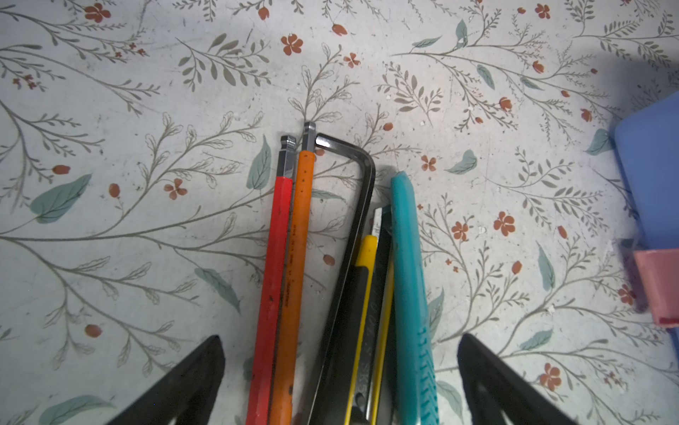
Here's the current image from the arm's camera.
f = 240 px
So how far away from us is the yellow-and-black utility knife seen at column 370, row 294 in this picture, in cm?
Roughly 14.1 centimetres.
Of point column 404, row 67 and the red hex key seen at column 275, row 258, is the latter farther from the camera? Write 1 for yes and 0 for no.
0
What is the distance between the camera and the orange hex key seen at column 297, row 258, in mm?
Roughly 140 millimetres.
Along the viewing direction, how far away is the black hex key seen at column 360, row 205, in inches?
Roughly 6.1 inches.
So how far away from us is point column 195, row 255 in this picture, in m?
Roughly 0.141 metres.
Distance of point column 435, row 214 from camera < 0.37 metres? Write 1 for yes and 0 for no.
1
